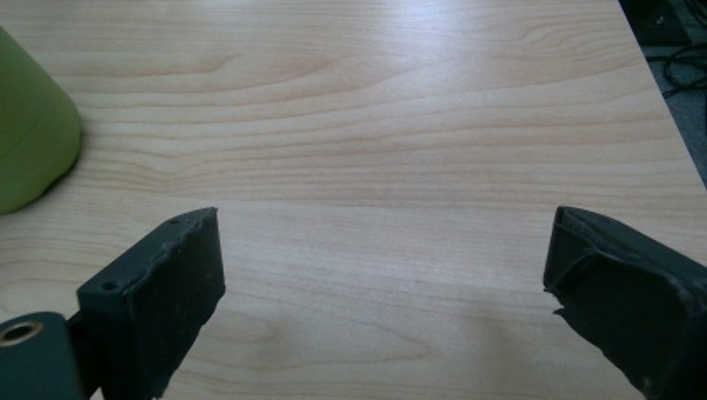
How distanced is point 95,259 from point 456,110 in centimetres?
15.6

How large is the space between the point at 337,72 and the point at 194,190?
0.087 meters

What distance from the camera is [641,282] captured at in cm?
6.3

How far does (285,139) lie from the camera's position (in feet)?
0.516

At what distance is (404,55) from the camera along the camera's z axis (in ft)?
0.592

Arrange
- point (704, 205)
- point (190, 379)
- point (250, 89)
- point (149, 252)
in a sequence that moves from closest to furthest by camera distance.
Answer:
point (149, 252) → point (190, 379) → point (704, 205) → point (250, 89)

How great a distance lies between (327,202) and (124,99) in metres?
0.119

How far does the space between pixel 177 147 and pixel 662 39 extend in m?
1.532

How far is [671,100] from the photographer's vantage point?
3.351ft

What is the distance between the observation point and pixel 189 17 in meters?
0.208

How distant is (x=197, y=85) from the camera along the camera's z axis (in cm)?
17.8

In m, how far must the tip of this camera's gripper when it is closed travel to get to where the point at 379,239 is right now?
0.020

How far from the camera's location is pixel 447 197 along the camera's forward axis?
0.138 meters

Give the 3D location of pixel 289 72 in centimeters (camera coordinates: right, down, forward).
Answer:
(-3.1, -6.3, 17.9)

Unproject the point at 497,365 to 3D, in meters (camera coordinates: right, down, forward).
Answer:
(0.044, 0.050, 0.108)

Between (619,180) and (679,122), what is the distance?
3.846 feet

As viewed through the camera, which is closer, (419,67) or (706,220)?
(706,220)

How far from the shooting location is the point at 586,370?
0.348 feet

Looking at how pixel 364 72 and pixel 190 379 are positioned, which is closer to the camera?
pixel 190 379

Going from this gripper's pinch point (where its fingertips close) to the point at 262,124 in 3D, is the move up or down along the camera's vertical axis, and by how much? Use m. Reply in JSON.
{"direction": "up", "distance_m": 0.040}

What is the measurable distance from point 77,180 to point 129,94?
0.168 ft

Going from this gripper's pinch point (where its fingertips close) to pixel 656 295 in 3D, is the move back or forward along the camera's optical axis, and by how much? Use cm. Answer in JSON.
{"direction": "back", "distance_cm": 5.2}

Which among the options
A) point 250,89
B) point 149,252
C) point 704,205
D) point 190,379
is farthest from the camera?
point 250,89

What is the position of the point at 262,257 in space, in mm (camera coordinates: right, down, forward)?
(-32, 21, 130)

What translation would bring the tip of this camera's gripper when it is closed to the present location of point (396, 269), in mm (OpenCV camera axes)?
(6, 17, 13)

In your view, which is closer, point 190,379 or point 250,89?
point 190,379

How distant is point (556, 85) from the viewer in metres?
0.165
